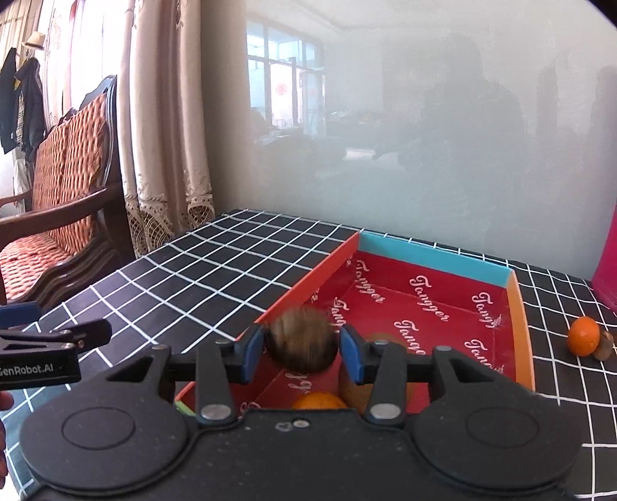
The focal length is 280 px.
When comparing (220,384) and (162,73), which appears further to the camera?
(162,73)

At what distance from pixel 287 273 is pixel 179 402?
23.1cm

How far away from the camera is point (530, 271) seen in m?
0.322

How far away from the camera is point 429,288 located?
10.81 inches

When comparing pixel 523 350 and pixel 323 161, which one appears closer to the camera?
pixel 523 350

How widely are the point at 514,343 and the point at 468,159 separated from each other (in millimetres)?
315

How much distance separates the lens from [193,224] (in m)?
0.609

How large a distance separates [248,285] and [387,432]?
0.276 meters

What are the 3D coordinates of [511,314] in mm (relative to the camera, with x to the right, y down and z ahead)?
(174, 44, 190)

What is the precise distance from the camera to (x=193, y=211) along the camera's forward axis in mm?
595

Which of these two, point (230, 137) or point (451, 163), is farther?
point (230, 137)

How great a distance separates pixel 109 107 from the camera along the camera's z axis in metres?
0.539

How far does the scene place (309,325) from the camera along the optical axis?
11.7 centimetres

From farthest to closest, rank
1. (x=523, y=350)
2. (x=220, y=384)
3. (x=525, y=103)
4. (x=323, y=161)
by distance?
(x=323, y=161), (x=525, y=103), (x=523, y=350), (x=220, y=384)

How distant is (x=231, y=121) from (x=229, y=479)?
635 mm

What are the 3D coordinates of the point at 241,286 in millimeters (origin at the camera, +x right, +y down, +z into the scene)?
(-68, 28, 314)

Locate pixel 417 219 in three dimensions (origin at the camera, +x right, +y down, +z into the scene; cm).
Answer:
(19.2, -7.1, 45.1)

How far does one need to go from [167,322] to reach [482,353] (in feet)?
0.961

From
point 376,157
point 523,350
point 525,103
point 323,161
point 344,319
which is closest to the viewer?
point 523,350

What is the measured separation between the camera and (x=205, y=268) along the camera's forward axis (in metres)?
0.348

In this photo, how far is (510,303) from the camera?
7.83 inches

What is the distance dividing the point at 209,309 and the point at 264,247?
0.150 meters

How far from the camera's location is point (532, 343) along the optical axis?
208mm
